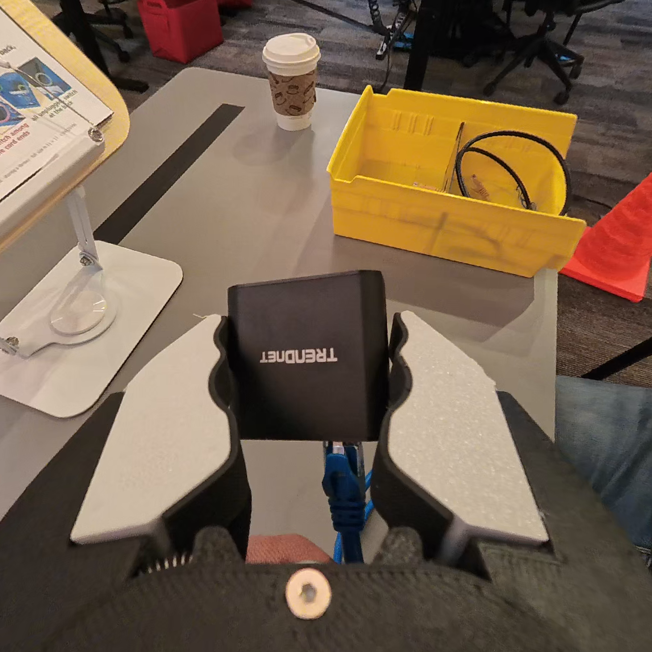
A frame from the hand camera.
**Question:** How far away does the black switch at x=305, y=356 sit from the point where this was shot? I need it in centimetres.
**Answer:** About 11.0 cm

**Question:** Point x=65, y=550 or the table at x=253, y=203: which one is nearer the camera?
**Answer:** Point x=65, y=550

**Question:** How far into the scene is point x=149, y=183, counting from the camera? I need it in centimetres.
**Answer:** About 56.8 cm

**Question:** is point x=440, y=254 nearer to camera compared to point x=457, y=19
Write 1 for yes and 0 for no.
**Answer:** 1

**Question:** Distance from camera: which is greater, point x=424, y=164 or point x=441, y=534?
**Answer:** Point x=424, y=164

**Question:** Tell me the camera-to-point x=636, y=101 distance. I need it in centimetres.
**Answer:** About 223.3 cm

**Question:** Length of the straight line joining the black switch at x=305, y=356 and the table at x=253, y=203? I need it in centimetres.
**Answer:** About 49.0 cm

